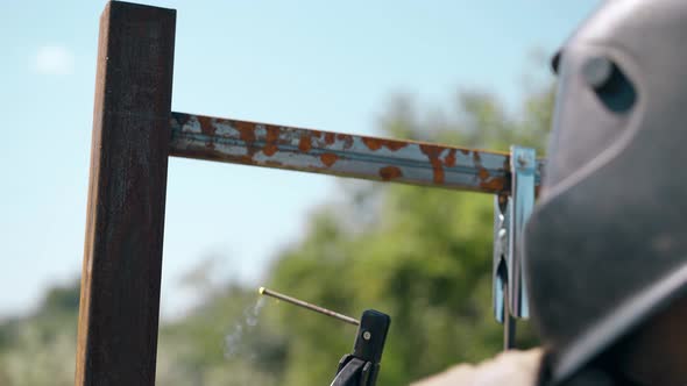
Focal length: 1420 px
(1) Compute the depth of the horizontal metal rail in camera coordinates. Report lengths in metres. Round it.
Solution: 1.3
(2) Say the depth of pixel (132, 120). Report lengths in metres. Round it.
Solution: 1.2
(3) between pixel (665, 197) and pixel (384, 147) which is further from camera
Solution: pixel (384, 147)
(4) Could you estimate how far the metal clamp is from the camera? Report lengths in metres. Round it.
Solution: 1.4
